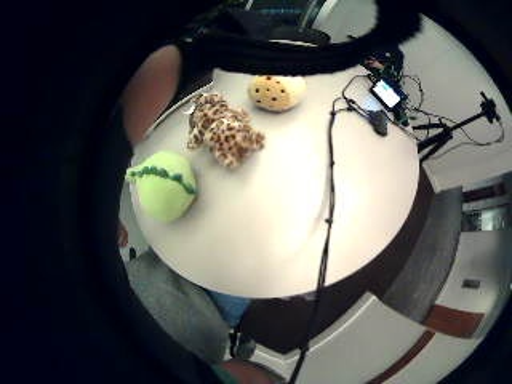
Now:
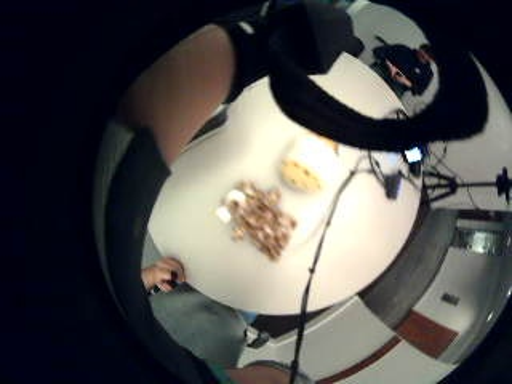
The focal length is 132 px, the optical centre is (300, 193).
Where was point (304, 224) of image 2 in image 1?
[282, 147]
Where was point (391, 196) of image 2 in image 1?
[380, 132]
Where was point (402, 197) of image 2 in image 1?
[393, 137]
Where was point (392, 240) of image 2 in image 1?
[399, 180]
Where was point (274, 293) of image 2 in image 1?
[245, 248]
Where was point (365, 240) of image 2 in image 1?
[364, 172]
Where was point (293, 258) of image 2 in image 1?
[269, 186]
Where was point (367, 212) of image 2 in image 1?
[355, 141]
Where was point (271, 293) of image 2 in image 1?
[241, 248]
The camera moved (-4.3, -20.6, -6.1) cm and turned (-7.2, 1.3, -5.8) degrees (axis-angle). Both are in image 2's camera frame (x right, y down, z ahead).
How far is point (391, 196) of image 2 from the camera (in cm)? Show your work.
In image 1: (380, 132)
Lens distortion: too large to triangulate
Estimated depth ≈ 34.7 cm
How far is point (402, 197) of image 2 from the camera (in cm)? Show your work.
In image 1: (393, 137)
Lens distortion: too large to triangulate
Estimated depth ≈ 37.2 cm
